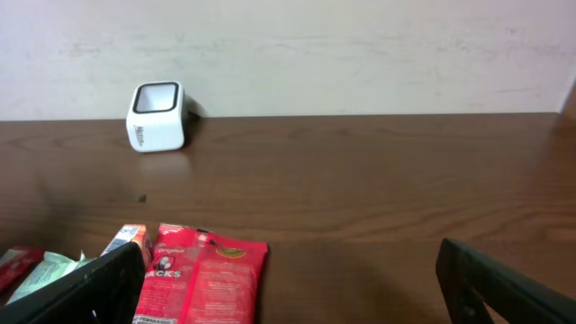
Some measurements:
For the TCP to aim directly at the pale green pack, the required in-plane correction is 22.1 cm to the left and 12.8 cm down.
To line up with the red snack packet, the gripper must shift left.
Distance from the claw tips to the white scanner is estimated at 44.7 cm.
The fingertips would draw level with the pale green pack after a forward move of 12.2 cm.
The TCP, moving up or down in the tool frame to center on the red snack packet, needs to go 11.5 cm down.
